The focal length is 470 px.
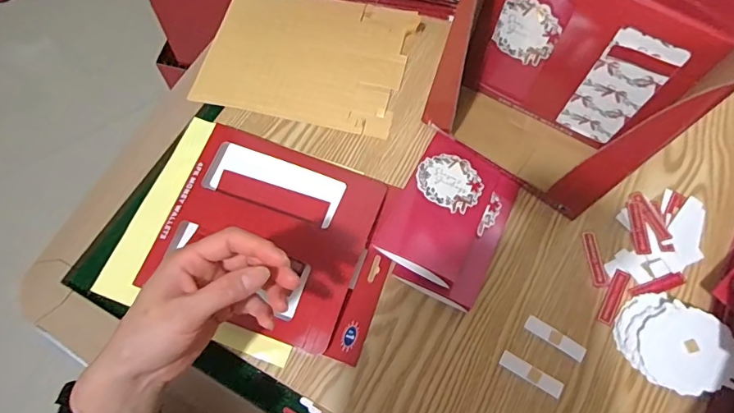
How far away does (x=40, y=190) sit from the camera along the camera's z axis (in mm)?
1100

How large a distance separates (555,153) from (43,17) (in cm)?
136.4

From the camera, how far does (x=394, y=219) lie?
0.476m

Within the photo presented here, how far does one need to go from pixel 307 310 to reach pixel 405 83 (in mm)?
290

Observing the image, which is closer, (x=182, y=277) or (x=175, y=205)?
(x=182, y=277)

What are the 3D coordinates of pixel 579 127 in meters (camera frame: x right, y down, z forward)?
(0.227, -0.084, 0.507)

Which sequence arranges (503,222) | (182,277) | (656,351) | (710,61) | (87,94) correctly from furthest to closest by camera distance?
(87,94) → (503,222) → (656,351) → (710,61) → (182,277)

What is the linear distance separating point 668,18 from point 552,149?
173 mm

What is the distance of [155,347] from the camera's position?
0.273 m

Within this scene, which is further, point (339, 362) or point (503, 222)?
point (503, 222)

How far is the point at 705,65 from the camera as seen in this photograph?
37.7cm

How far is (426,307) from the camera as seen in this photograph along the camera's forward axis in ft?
1.491

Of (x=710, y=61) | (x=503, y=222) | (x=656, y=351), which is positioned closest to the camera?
(x=710, y=61)

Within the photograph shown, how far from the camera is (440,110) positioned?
19.95 inches

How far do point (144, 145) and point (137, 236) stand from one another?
4.05 inches

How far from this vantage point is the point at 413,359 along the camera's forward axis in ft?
1.425

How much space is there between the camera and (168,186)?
483mm

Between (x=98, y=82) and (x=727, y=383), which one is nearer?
(x=727, y=383)

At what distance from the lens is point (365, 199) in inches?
18.91

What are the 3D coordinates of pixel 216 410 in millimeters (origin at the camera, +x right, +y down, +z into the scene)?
(-133, 180, 409)

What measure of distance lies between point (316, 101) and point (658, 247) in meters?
0.391

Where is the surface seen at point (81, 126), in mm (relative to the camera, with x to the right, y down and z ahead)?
(-692, -195, 1124)

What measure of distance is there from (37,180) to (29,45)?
415 mm
